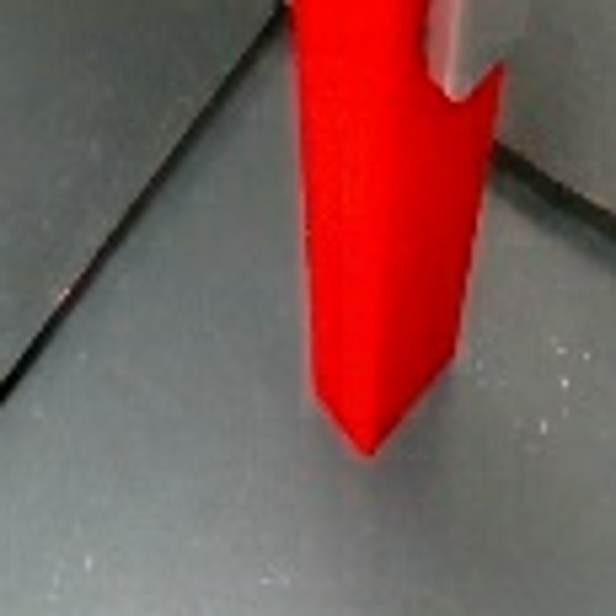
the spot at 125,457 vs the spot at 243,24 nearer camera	The spot at 125,457
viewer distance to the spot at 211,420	24.4 cm
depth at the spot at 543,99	25.5 cm
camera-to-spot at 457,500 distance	23.0 cm
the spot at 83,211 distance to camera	25.4 cm
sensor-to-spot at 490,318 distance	25.0 cm
